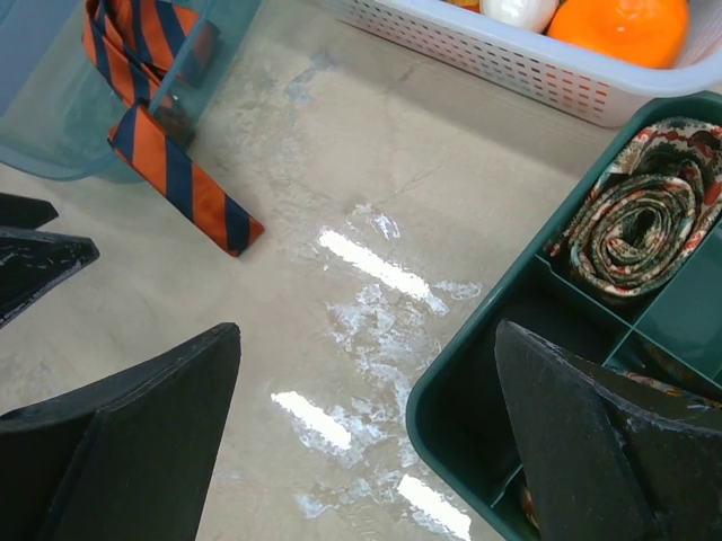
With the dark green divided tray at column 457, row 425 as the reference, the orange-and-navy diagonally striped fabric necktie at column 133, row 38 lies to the left in the picture.
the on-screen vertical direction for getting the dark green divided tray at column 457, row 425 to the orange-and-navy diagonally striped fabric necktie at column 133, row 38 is up
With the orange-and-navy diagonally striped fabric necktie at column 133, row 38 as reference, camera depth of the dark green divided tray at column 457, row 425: closer.
